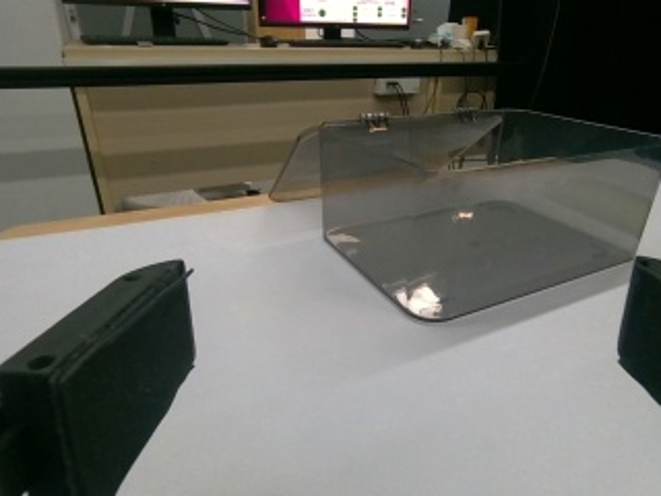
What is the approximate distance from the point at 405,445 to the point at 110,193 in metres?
1.406

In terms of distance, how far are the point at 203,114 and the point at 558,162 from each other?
130.2 cm

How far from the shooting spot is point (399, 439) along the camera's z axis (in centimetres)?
19.6

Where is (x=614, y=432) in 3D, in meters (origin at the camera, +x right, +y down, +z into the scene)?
(0.130, 0.085, 0.196)

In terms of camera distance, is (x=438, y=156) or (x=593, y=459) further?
(x=438, y=156)

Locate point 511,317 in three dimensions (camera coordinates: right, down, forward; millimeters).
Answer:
(117, 45, 282)

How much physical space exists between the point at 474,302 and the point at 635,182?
153mm

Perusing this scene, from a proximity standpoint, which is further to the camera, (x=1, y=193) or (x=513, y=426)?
(x=1, y=193)

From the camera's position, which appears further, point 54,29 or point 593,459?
point 54,29

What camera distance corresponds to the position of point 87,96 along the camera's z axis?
1.264 meters

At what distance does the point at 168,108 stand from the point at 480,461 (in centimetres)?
138.4

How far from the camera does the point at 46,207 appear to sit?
4.318 ft

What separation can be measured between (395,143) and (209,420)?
0.932 ft

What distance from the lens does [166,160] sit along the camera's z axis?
1.420 metres

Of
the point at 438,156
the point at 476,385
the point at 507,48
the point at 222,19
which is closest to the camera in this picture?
the point at 476,385

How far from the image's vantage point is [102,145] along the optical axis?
1.332 m

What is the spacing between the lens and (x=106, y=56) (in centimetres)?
122.6

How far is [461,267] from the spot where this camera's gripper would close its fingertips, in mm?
165

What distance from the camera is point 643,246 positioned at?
374mm

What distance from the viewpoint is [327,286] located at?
0.321 m

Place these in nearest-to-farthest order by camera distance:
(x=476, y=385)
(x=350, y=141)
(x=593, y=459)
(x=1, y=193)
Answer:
1. (x=593, y=459)
2. (x=476, y=385)
3. (x=350, y=141)
4. (x=1, y=193)

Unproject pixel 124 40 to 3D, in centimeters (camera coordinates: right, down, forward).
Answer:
(-62.8, -63.8, 140.2)

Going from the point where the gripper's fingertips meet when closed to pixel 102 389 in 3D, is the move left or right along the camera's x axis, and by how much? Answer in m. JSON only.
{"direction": "left", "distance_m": 0.050}

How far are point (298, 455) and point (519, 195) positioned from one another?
7.39 inches

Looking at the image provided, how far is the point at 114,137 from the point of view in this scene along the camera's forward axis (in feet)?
4.379

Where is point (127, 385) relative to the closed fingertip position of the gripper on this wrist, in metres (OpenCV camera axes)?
(-0.049, 0.015, -0.041)

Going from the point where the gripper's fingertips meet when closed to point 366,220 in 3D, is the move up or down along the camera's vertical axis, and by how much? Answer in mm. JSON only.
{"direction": "up", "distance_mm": 26}
